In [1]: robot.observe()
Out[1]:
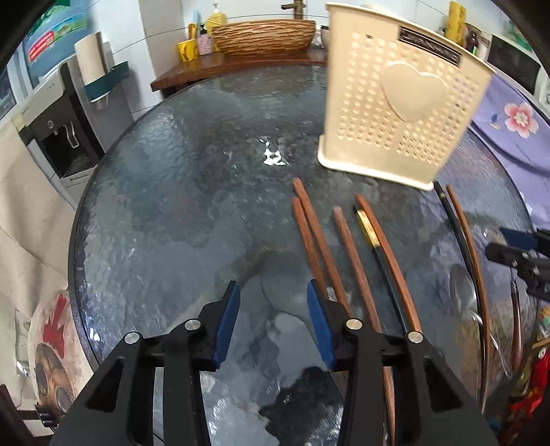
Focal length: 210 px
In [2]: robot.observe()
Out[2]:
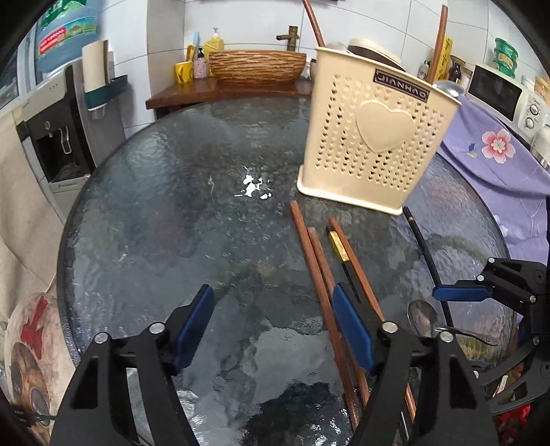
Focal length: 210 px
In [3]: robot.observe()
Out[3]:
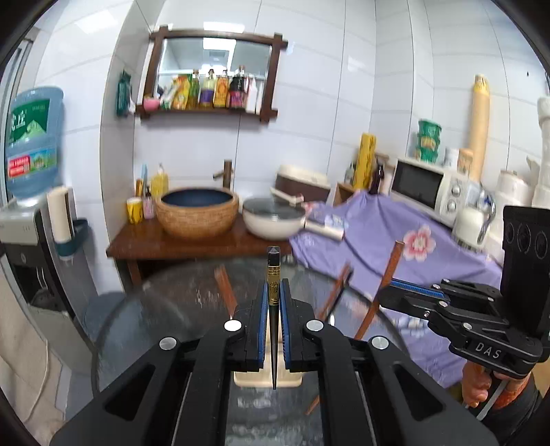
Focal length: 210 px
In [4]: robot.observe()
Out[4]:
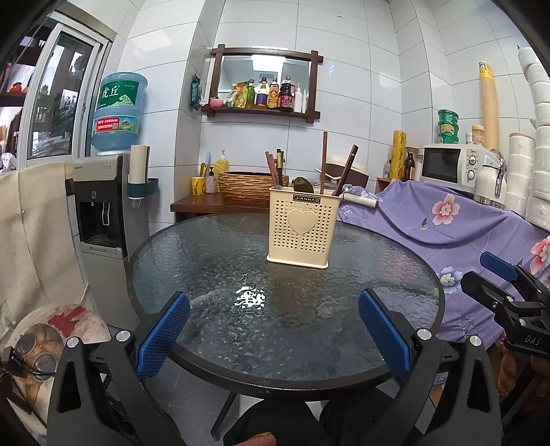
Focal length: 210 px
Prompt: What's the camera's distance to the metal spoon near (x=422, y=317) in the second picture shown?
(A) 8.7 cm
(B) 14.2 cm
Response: (B)

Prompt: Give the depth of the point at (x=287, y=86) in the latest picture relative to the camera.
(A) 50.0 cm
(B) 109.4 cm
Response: (B)

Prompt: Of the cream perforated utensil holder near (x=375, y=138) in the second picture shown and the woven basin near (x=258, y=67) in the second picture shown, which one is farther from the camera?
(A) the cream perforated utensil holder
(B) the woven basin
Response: (B)

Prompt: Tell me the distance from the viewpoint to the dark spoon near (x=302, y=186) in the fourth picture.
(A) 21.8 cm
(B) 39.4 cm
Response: (B)

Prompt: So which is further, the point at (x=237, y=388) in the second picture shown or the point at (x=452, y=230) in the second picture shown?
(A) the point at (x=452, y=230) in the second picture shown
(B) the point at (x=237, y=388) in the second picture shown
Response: (A)

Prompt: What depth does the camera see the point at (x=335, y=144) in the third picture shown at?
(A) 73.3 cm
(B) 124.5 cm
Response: (B)

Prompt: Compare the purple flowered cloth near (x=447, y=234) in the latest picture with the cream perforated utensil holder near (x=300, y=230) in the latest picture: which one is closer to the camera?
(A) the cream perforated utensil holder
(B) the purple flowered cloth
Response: (A)

